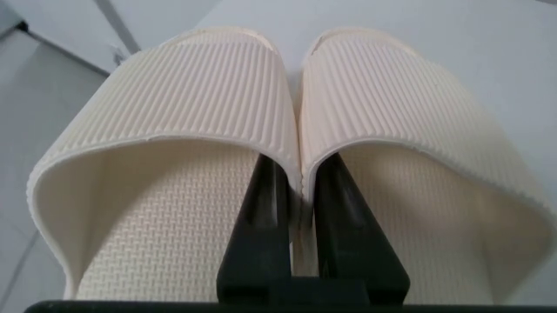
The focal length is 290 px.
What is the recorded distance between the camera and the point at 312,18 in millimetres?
302

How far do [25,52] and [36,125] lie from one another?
21.04 inches

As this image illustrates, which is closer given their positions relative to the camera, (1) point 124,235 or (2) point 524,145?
(1) point 124,235

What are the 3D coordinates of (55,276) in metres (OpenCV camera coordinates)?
(-0.849, 0.464, 1.096)

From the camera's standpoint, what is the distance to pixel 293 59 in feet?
0.916

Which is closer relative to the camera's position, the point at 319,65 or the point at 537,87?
the point at 319,65

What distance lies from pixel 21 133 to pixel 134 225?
1732 millimetres

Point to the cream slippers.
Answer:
(191,96)

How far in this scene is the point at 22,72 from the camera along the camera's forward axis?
1547 mm

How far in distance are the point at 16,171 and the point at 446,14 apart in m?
1.703

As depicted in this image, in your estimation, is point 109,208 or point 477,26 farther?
point 477,26

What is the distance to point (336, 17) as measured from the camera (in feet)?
0.985

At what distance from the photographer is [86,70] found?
1505 mm

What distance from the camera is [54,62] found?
155.6 centimetres

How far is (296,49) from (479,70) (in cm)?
17.1

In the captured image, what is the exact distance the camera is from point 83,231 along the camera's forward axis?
0.122 m

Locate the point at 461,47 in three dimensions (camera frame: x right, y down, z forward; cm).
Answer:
(17.9, -10.5, 27.6)

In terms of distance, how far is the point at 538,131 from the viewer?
0.751ft
